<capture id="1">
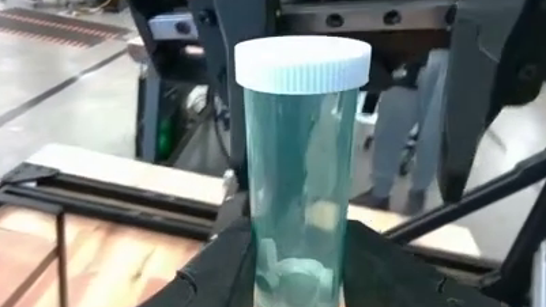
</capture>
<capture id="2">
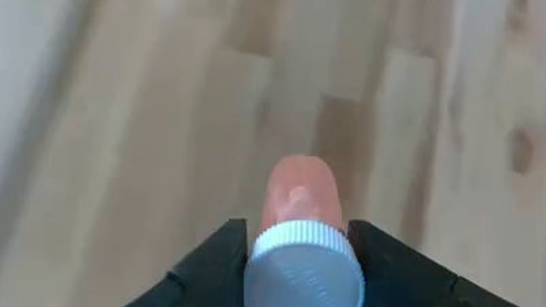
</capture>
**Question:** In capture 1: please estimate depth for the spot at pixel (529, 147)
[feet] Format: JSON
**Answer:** {"answer_ft": 11.6}

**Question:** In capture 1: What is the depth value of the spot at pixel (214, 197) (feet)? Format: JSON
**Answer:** {"answer_ft": 2.4}

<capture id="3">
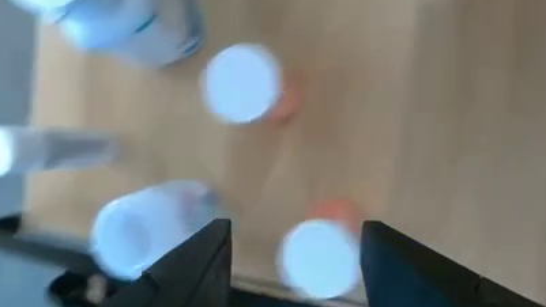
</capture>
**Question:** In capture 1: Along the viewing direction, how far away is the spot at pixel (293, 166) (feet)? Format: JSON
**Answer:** {"answer_ft": 0.3}

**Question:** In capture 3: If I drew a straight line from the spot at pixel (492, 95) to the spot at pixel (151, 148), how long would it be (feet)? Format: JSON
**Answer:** {"answer_ft": 0.8}

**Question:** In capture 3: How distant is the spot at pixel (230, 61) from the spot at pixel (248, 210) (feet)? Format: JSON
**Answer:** {"answer_ft": 0.3}

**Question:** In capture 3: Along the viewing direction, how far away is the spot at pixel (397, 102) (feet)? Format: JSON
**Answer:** {"answer_ft": 0.6}

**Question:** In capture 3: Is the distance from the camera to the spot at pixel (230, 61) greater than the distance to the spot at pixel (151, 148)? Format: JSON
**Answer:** {"answer": false}

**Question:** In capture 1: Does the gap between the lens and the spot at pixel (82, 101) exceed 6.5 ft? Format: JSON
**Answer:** {"answer": true}

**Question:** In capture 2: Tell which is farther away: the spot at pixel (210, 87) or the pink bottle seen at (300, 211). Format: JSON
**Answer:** {"answer": "spot at pixel (210, 87)"}

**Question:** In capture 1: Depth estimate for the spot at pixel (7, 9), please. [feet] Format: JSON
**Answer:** {"answer_ft": 15.0}

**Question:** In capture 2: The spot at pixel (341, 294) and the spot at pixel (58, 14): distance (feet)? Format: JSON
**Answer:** {"answer_ft": 1.1}

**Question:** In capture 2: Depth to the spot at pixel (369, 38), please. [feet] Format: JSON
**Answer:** {"answer_ft": 1.1}

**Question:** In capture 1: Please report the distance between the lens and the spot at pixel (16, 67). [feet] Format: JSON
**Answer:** {"answer_ft": 10.9}

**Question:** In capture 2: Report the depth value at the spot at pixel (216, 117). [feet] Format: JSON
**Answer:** {"answer_ft": 1.0}

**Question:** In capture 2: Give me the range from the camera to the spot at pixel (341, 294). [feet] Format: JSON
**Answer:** {"answer_ft": 0.3}

